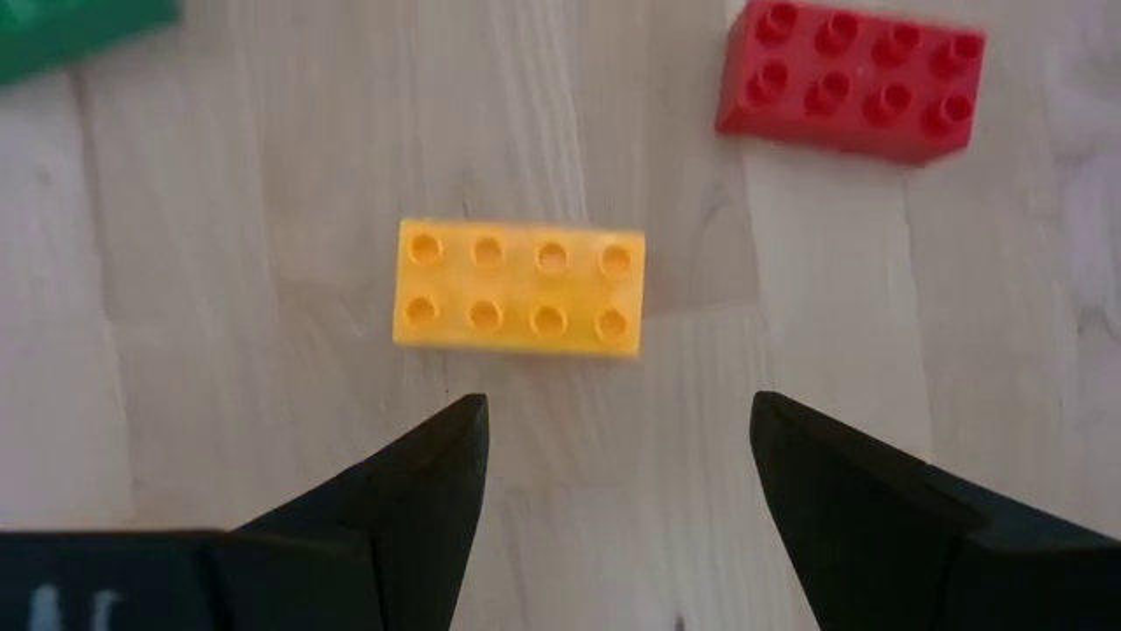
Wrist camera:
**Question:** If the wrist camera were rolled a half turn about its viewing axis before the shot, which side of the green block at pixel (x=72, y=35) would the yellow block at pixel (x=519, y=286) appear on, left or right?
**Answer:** Left.

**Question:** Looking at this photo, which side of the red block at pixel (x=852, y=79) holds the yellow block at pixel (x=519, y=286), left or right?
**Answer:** Left.

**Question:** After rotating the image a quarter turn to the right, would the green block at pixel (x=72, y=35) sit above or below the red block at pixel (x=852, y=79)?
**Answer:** Above.

